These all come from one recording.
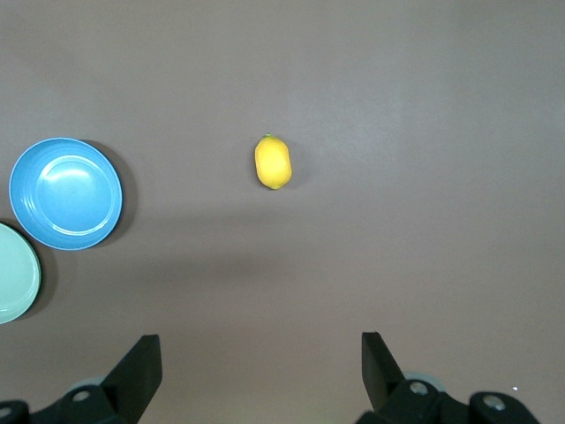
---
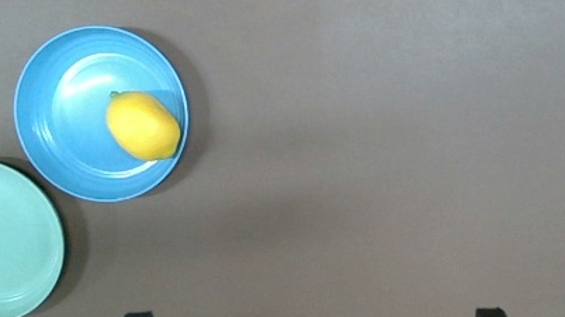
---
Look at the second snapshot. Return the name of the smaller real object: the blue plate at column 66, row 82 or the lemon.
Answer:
the lemon
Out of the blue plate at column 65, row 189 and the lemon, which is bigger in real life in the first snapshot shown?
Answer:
the blue plate
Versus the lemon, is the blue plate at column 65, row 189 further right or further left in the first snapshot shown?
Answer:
left
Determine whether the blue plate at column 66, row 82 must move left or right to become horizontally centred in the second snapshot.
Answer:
right
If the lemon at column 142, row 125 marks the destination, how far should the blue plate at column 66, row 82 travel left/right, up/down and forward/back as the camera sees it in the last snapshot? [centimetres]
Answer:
10.5 cm to the right, 5.0 cm down and 4.1 cm back
